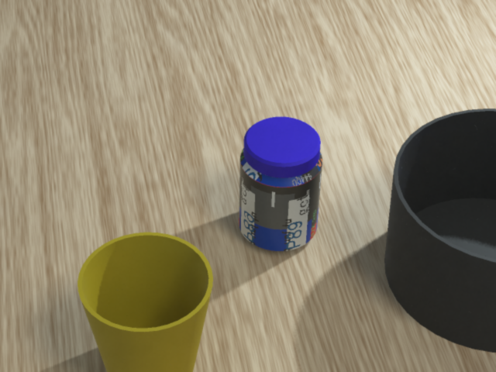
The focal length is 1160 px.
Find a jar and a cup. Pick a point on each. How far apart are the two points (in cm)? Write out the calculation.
Jar: pixel (280, 184), depth ≈ 86.7 cm
Cup: pixel (146, 298), depth ≈ 83.9 cm
Difference across the image ≈ 12.8 cm
Depth difference = 86.7 - 83.9 = 2.8 cm
Distance = sqrt(difference across the image^2 + depth difference^2) = sqrt(12.8^2 + 2.8^2) = 13.1 cm
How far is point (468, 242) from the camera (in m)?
0.926
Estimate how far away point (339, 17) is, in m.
1.163
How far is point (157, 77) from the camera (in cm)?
108.5
